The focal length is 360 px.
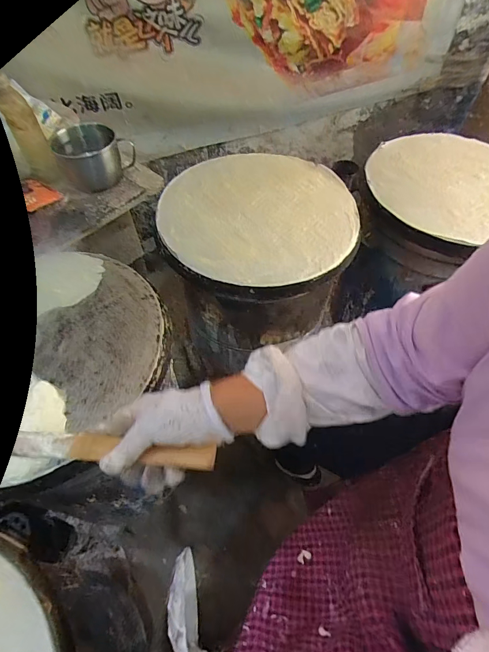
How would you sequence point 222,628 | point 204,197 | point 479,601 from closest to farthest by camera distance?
point 479,601, point 204,197, point 222,628

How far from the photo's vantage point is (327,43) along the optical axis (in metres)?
1.109

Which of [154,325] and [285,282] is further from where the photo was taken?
[285,282]

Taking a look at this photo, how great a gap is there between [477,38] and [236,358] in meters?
1.398

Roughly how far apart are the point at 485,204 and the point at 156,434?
2.503ft

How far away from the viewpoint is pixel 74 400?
1.572ft

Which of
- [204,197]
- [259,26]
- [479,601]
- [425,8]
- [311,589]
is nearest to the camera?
[479,601]

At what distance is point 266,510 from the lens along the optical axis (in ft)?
3.440

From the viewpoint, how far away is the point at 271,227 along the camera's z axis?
0.667 m

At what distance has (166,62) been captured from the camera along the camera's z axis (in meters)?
1.026

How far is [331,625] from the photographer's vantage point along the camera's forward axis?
18.64 inches

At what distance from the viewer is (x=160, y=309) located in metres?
0.569

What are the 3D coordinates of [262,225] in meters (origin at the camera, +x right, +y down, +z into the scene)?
(0.032, -0.186, 0.668)

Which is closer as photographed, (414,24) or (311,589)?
(311,589)

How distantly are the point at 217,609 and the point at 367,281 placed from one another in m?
0.884

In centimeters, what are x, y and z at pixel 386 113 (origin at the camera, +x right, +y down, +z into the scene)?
(52.9, -78.8, 134.5)

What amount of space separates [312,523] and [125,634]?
0.375 m

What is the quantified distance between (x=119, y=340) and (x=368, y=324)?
1.133 feet

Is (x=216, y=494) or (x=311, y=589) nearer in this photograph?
(x=311, y=589)

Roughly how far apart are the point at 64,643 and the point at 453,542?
1.256 feet

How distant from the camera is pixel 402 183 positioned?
0.766 meters

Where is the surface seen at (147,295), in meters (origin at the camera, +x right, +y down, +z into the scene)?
(-0.157, -0.049, 0.584)

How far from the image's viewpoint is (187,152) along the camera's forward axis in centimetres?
123.3
